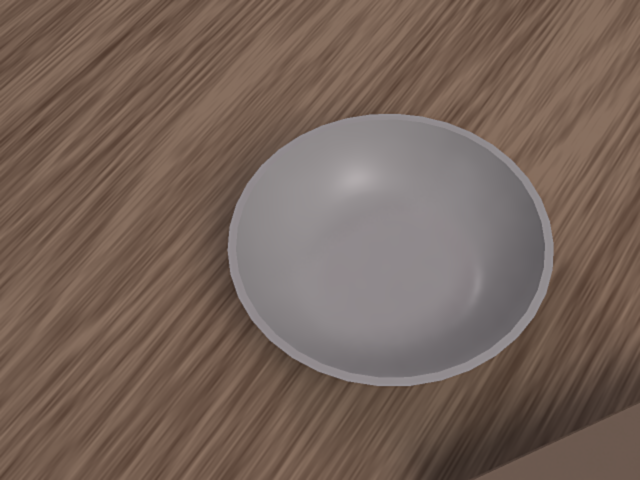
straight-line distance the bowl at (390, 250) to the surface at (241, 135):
8.9 centimeters.
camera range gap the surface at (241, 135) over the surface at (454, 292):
5.3 centimeters.
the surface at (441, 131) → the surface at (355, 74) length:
7.2 centimeters.
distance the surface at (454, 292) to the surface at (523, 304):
3.3 centimeters.
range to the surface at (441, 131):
33.1 centimeters.
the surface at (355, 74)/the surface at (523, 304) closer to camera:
The surface at (523, 304).
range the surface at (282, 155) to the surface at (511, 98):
11.4 centimeters.
